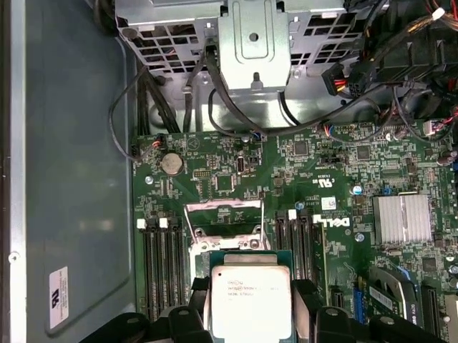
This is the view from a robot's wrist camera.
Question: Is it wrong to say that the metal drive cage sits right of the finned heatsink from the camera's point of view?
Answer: yes

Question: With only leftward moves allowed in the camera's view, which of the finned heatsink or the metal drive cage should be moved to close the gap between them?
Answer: the finned heatsink

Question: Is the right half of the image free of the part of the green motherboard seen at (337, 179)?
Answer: no

